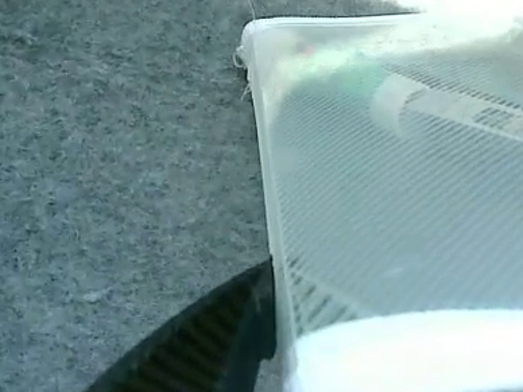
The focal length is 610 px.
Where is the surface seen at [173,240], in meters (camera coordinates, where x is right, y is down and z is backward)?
(-0.046, 0.023, -0.321)

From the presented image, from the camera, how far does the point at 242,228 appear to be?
1.055 feet

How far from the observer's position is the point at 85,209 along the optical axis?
1.049ft

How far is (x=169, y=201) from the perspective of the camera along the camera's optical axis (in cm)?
32.0

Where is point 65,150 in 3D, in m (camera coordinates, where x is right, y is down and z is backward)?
(-0.101, -0.024, -0.320)

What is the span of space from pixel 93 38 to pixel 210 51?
61 millimetres

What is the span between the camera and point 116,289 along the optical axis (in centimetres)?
32.1

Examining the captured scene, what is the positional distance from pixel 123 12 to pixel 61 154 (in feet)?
0.263

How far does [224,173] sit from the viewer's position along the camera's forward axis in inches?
12.61

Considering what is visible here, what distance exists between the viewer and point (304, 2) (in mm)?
321

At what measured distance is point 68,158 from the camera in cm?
32.0

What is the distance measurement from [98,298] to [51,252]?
0.034 m

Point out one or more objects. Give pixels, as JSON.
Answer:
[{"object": "white marker", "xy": [486, 119]}]

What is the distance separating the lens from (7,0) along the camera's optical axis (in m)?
0.325

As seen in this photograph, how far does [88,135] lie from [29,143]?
3.1 cm
